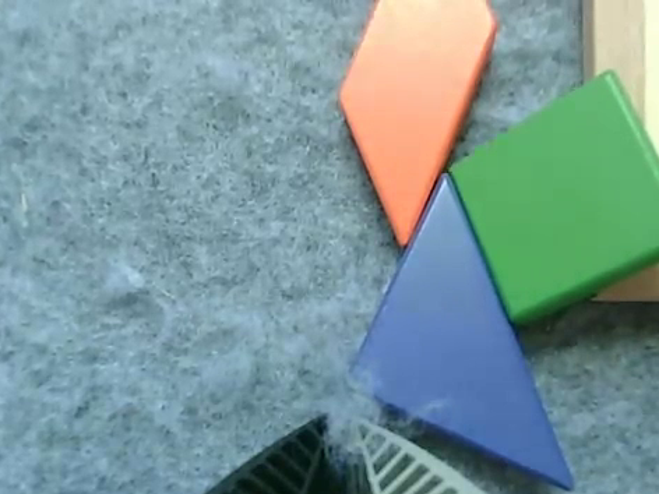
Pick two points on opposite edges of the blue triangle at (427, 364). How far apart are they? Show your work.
Actual size ≈ 3.0 cm
Opposite edges: (367, 389), (513, 329)
Size in the image = √((513 - 367)² + (389 - 329)²) = 158 px
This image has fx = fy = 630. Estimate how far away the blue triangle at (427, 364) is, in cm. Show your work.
Depth = focal length · actual size / size in the image = 630 · 3.0 / 158 = 12.0 cm
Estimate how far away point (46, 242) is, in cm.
13.9
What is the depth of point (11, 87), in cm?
14.2
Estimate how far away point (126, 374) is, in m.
0.136
